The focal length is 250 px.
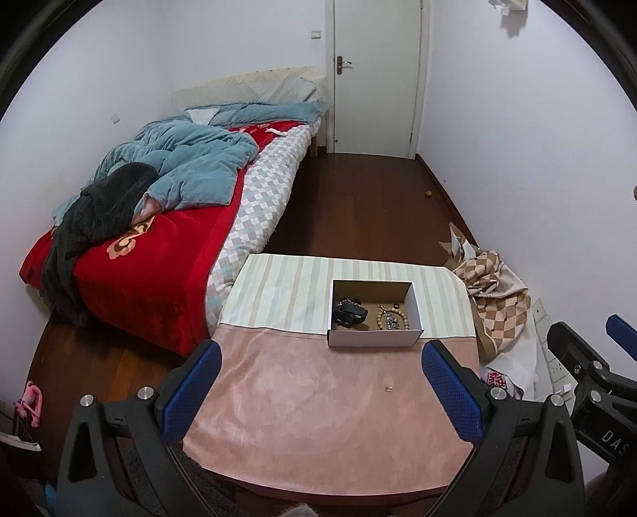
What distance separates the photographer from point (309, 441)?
13.44 inches

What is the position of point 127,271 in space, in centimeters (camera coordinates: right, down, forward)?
(-55.2, 0.5, 54.0)

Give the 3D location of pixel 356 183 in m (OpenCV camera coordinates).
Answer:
(0.288, -0.682, 1.840)

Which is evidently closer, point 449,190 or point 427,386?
point 427,386

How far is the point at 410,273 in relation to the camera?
600 millimetres

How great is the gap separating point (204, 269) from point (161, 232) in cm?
26.6

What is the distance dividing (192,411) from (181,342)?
65.8 centimetres

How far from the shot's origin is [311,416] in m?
0.374

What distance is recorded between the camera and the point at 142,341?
0.885 meters

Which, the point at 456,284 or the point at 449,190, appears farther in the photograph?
the point at 449,190

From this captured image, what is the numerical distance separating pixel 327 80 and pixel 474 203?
1.659 m

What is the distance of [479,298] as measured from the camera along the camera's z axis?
862mm

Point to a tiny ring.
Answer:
(389, 388)

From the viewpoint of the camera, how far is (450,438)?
12.73 inches

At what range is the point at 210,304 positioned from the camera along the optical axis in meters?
0.535

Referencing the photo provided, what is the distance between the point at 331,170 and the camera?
2.022 metres

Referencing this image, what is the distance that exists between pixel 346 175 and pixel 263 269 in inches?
62.10

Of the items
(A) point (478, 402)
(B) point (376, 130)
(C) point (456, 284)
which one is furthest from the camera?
(B) point (376, 130)

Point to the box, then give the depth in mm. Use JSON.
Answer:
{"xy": [374, 316], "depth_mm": 517}
